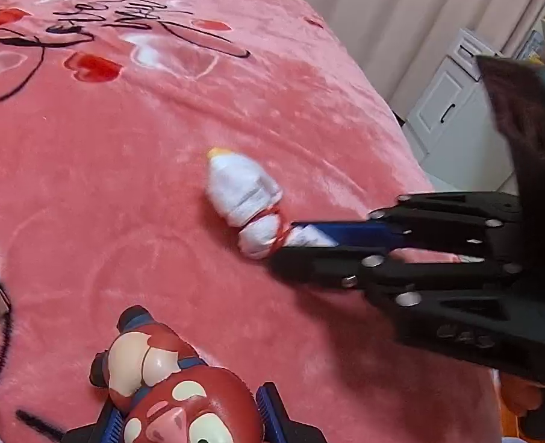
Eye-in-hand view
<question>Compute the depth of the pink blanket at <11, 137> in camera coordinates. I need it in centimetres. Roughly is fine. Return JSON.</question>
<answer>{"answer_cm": 19}</answer>
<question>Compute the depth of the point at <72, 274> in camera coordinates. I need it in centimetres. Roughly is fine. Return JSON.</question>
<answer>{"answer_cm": 14}</answer>
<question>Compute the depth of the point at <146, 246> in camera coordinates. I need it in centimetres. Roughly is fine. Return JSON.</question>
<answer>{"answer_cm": 17}</answer>
